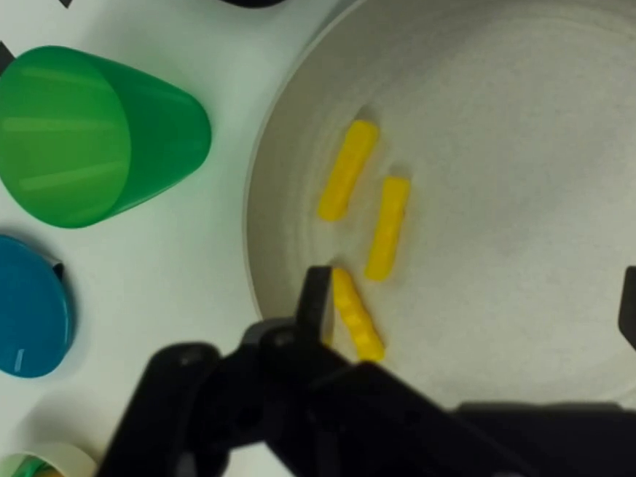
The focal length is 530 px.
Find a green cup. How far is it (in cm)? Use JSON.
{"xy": [101, 133], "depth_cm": 22.0}
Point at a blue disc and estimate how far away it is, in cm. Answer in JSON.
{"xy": [7, 290], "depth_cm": 34.5}
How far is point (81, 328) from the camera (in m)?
0.344
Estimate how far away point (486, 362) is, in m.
0.268
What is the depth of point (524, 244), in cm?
25.2
